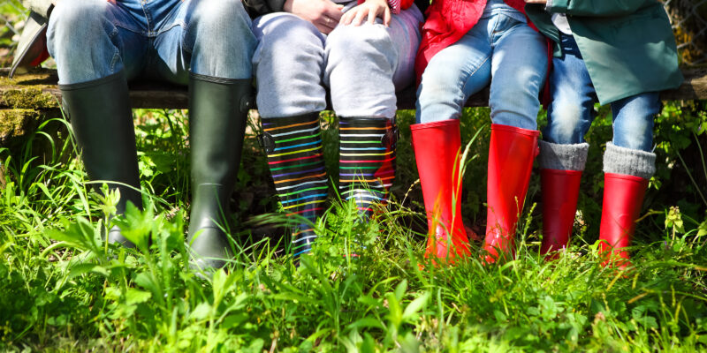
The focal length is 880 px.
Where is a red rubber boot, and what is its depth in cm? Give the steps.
Pixel: (442, 186)
Opposite edges: (435, 123), (449, 262)
Span in pixels = √((449 − 435)² + (262 − 123)²) = 140 px
True span ≈ 27.4 cm
Depth = focal length × true span / span in pixels = 880 × 27.4 / 140 = 172.2 cm
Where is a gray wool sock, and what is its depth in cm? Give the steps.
Pixel: (628, 161)
Opposite edges: (604, 156), (655, 167)
Span in pixels = √((655 − 604)² + (167 − 156)²) = 52 px
True span ≈ 10.1 cm
Depth = focal length × true span / span in pixels = 880 × 10.1 / 52 = 170.9 cm
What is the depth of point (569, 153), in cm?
172.1
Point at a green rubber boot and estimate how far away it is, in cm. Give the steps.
Pixel: (214, 161)
Opposite edges: (207, 267), (221, 78)
Span in pixels = √((221 − 207)² + (267 − 78)²) = 190 px
True span ≈ 37.2 cm
Depth = focal length × true span / span in pixels = 880 × 37.2 / 190 = 172.3 cm
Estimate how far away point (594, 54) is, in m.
1.715
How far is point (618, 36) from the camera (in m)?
1.715
